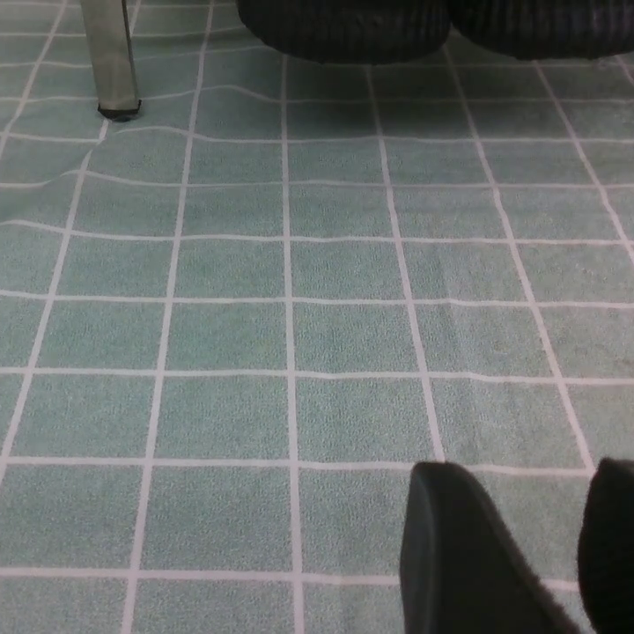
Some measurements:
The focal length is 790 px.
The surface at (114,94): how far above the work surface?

around 1.5 cm

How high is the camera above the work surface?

around 21.4 cm

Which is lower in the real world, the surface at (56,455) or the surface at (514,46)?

the surface at (56,455)

